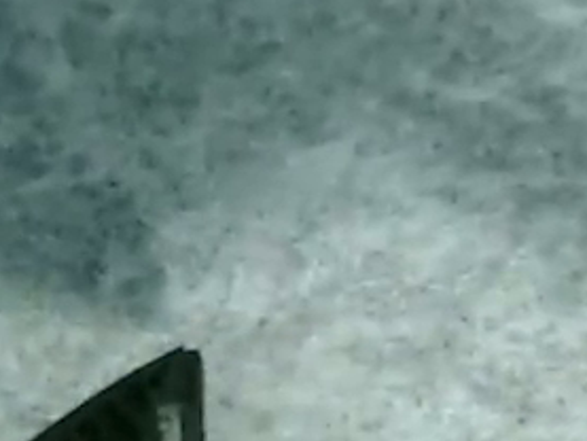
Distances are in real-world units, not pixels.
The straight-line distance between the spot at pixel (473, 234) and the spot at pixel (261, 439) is 4.7 centimetres.
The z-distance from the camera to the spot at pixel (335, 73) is 13.1 centimetres.
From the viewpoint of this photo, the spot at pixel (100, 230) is 13.8 centimetres away.
